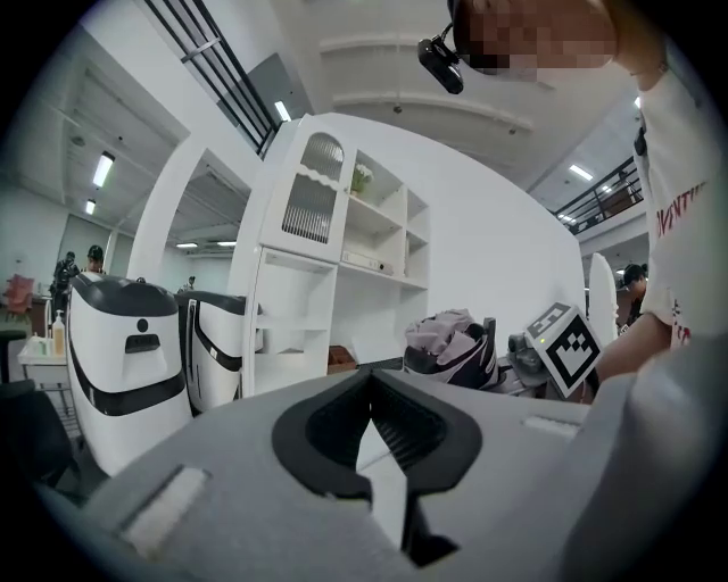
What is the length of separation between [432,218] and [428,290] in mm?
536

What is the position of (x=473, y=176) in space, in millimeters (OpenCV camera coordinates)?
(1068, -1113, 1360)

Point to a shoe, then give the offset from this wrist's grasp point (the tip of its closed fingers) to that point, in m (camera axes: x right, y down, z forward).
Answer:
[446, 340], offset (0.078, 0.002, 0.059)

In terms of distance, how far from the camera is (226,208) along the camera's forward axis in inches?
89.28

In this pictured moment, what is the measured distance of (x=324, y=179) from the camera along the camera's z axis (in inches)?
24.09

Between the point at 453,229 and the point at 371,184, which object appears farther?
the point at 453,229

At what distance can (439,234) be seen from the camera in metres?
1.210

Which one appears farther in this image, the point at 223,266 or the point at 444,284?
the point at 223,266

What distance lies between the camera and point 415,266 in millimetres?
1166

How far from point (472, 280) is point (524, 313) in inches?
21.80

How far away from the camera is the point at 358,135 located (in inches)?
61.18

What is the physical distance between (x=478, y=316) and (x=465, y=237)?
616 millimetres

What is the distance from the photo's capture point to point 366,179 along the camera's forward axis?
0.846 meters

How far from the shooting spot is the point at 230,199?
6.544ft

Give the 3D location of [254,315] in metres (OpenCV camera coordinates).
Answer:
(-0.344, 0.083, 0.470)

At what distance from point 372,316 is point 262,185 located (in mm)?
1917

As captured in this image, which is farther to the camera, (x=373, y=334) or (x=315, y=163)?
(x=373, y=334)

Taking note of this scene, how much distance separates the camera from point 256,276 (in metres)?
0.478
